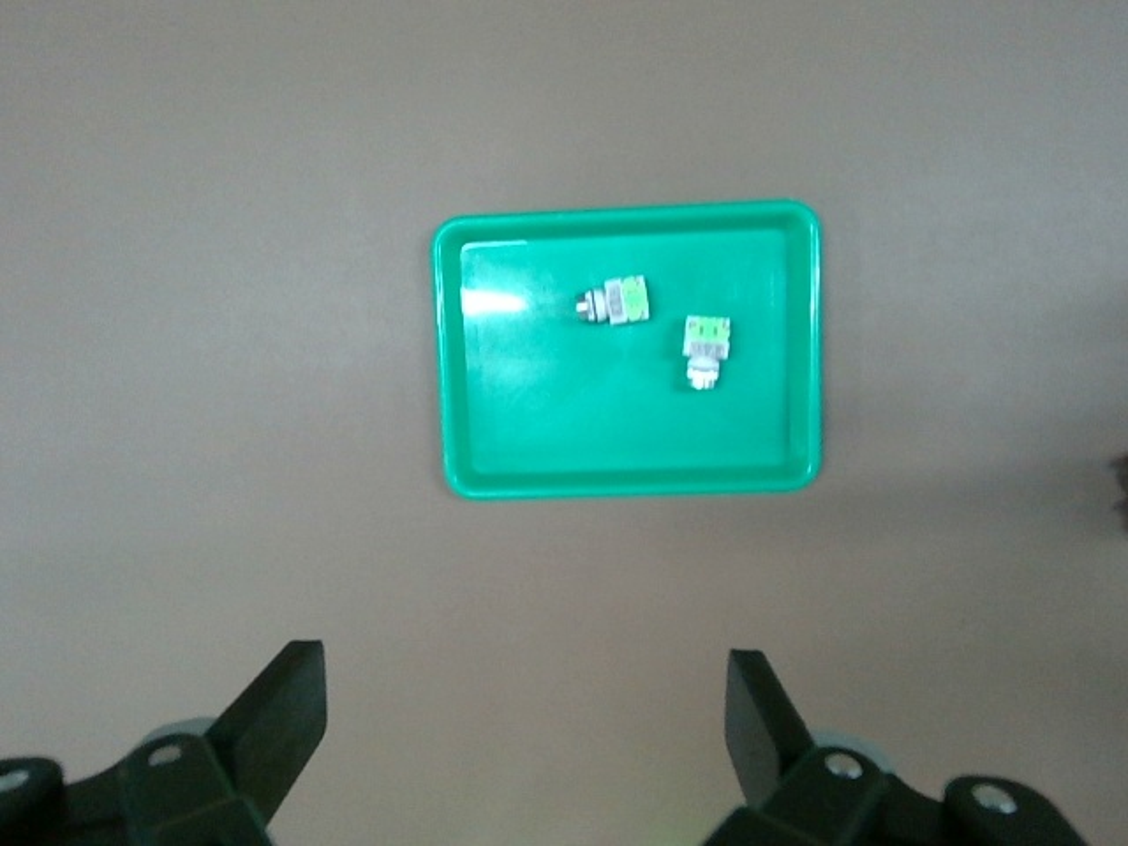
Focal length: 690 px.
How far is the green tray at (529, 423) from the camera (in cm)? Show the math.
Real size ≈ 33.9 cm
Edges: (438, 356), (822, 345)
Size in the image = √((822 − 438)² + (356 − 345)²) = 384 px
Distance from the camera = focal length × real size / size in the image = 690 × 33.9 / 384 = 60.9 cm
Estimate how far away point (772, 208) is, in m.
0.58
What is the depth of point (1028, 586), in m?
0.64
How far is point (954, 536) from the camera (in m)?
0.63
